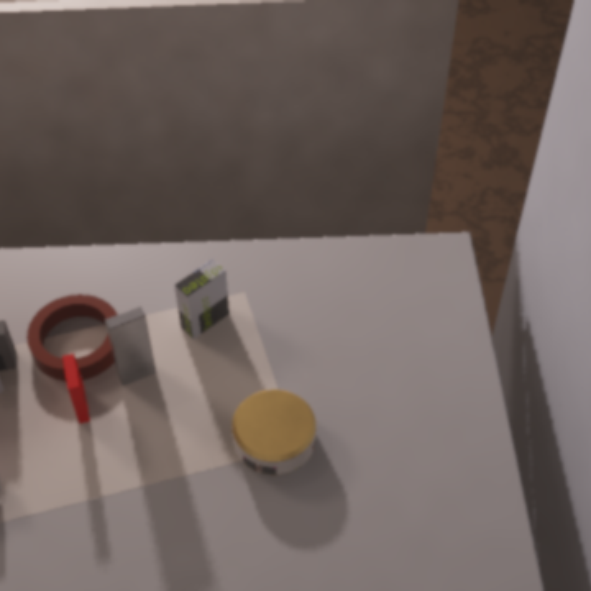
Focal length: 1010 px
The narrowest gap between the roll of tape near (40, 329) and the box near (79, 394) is 1.1cm.
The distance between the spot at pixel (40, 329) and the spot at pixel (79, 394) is 12.7cm.
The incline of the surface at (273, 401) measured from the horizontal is 0 deg.
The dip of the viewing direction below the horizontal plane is 51 deg.
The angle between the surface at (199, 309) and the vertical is 0 deg.
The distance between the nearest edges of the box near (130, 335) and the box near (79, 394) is 3.8cm.
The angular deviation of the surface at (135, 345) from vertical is 0 deg.
